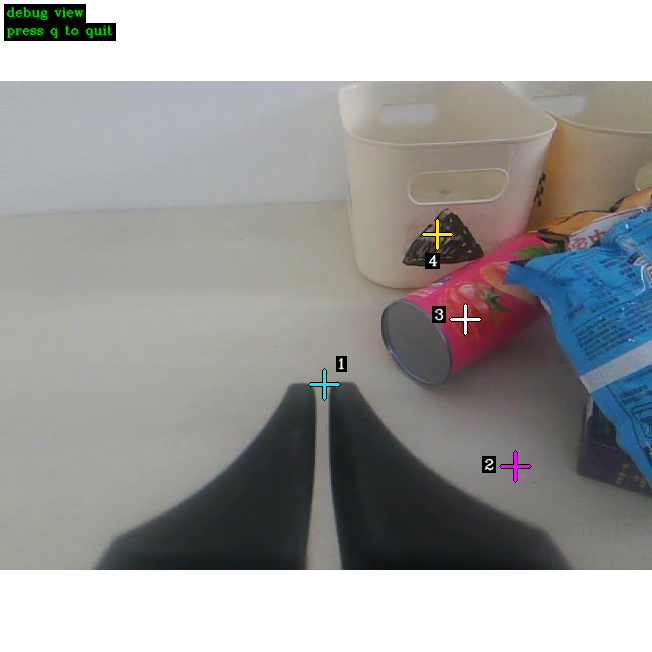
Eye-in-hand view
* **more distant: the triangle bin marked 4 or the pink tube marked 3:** The triangle bin
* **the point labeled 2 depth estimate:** 32.6 centimetres
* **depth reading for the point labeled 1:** 39.2 centimetres
